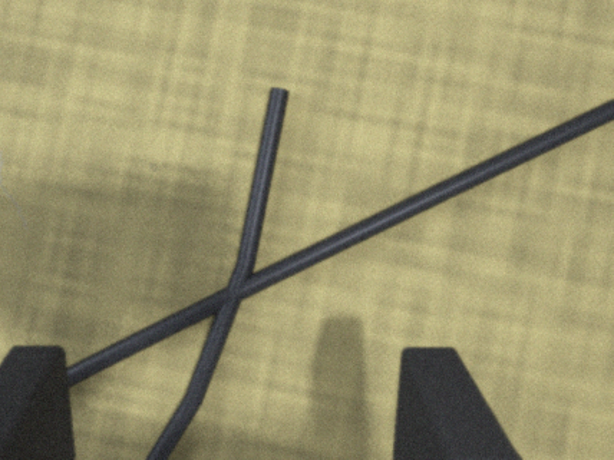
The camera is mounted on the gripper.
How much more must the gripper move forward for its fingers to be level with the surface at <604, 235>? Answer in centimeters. approx. 5.2 cm
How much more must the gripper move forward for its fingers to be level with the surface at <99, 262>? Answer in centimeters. approx. 5.3 cm
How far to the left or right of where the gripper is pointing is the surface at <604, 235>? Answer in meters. 0.090 m right
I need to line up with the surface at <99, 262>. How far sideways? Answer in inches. 1.4 in left
